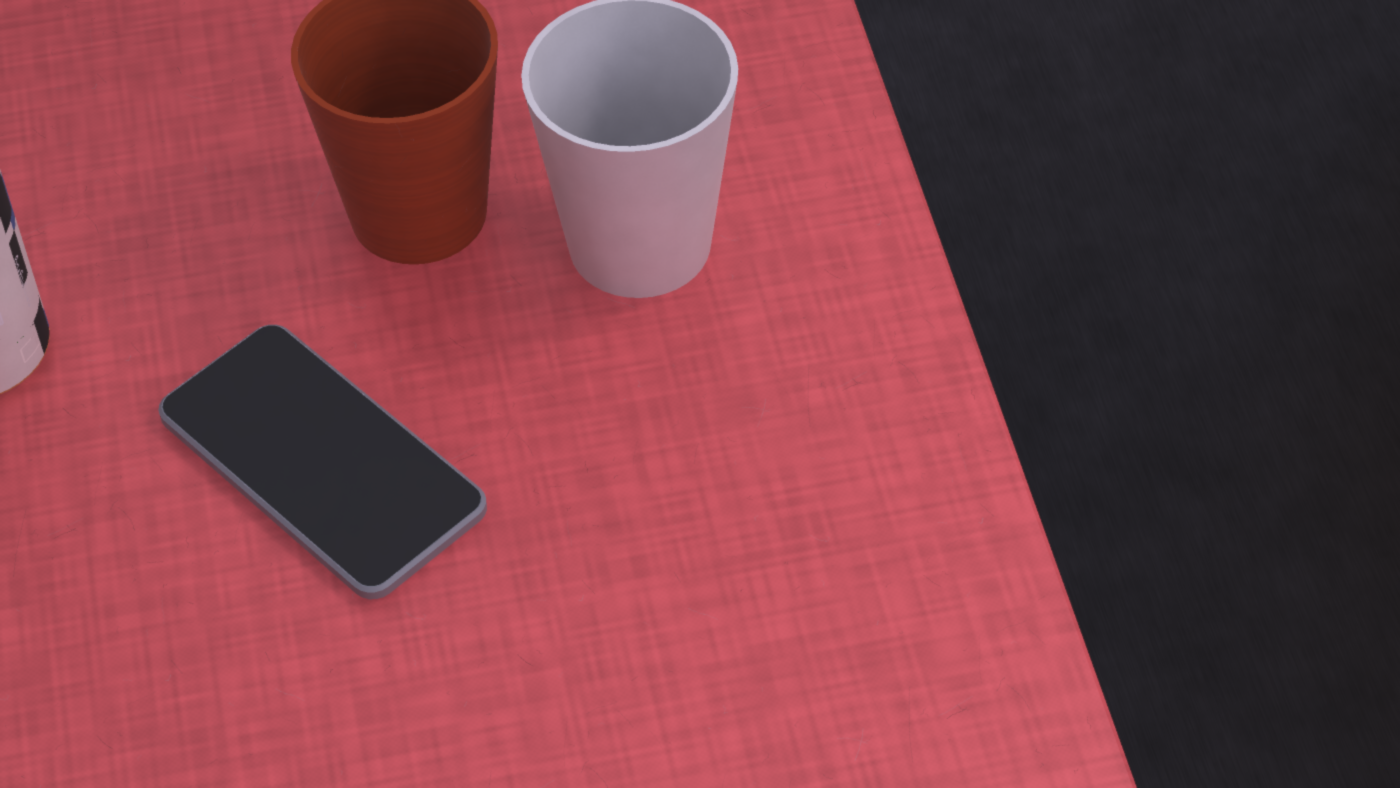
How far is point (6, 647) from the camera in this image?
3.861ft

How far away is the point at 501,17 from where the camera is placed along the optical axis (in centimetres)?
139.3

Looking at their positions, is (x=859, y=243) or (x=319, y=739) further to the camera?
(x=859, y=243)

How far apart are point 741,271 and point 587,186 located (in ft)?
0.341

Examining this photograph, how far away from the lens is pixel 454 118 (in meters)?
1.219

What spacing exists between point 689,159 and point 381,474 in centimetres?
18.4

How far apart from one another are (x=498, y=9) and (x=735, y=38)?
11.6 centimetres

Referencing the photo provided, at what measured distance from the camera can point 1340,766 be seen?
2.205m

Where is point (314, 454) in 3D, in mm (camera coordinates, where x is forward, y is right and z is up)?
(1223, -162, -25)

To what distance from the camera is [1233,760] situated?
2210 mm

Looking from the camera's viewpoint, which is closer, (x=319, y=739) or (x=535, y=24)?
(x=319, y=739)

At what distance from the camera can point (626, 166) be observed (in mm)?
1198

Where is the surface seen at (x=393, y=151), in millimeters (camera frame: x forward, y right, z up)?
(1224, -129, 102)

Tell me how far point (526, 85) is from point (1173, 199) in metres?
1.435

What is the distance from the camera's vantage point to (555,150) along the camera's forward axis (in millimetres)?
1210

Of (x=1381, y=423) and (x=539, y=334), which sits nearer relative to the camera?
(x=539, y=334)

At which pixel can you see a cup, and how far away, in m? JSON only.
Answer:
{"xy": [633, 99], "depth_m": 1.280}

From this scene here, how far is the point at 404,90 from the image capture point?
130.1 centimetres
